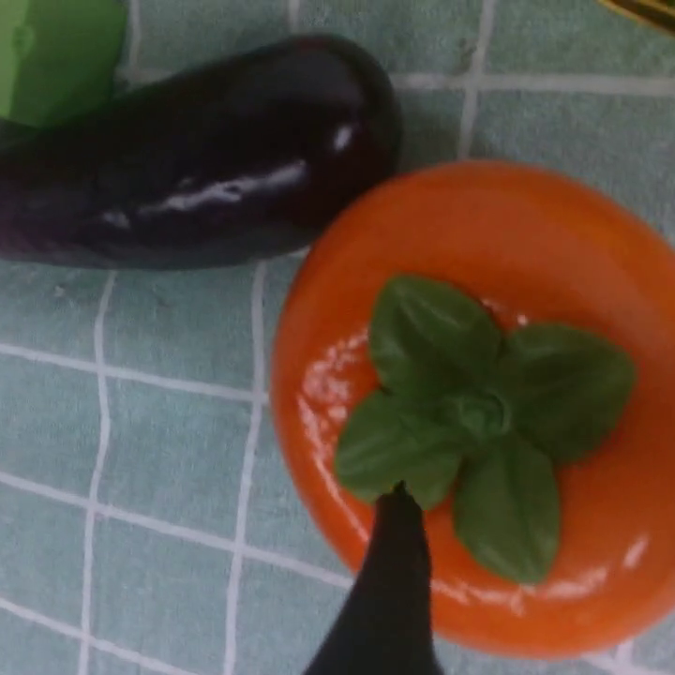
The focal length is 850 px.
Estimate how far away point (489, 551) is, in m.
0.14
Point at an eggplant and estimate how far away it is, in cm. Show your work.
Pixel: (161, 170)
Opposite edges: (102, 107), (154, 269)
Span in the image = sqrt((154 - 102)^2 + (269 - 107)^2) = 170 px
Real span ≈ 3.9 cm
Distance = focal length * real span / span in the image = 850 * 3.9 / 170 = 19.5 cm
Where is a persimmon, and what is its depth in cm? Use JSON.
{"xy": [509, 402], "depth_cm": 13.8}
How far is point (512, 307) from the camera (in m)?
0.14
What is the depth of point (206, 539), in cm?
23.2
